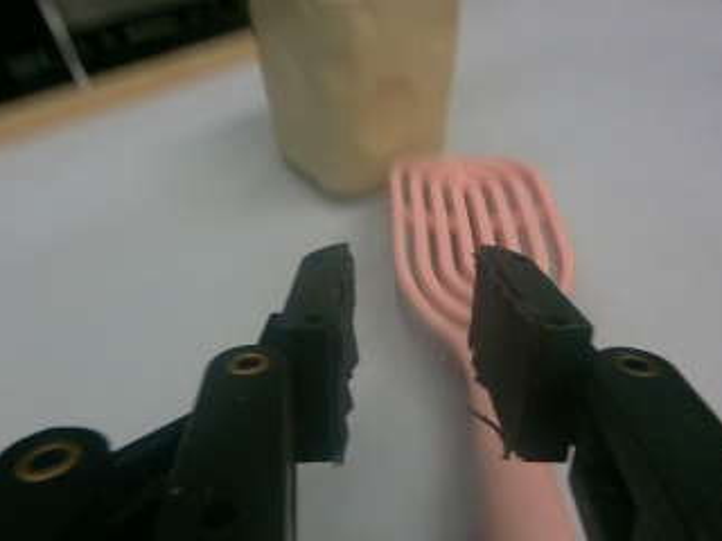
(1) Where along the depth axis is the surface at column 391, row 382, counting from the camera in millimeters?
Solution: 198 millimeters
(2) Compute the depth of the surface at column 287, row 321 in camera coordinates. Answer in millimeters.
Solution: 80 millimeters
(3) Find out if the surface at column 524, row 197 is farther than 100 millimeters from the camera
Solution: Yes
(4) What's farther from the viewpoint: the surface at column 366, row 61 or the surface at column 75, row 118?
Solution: The surface at column 75, row 118
